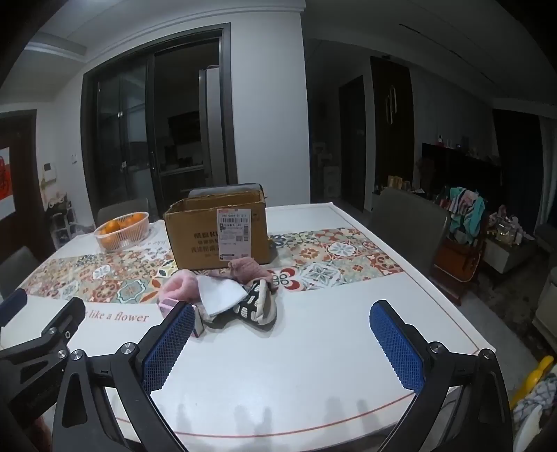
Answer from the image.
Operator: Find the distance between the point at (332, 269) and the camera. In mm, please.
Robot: 466 millimetres
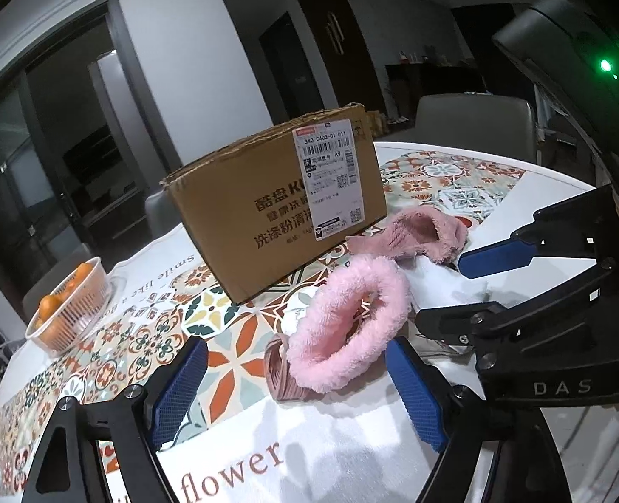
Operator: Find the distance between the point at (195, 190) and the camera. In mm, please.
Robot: 207 millimetres
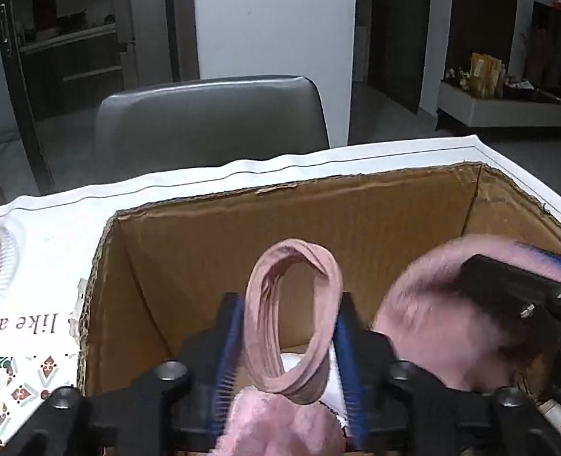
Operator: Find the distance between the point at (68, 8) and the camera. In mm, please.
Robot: 2424 millimetres
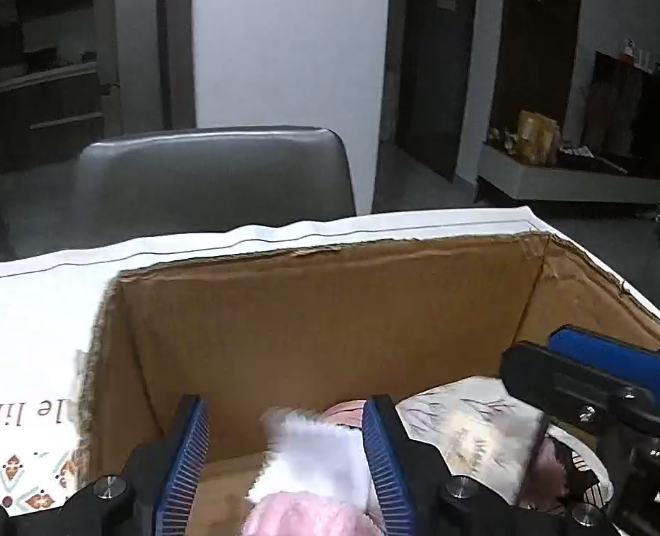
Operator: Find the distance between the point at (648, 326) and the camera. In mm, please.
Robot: 162 millimetres
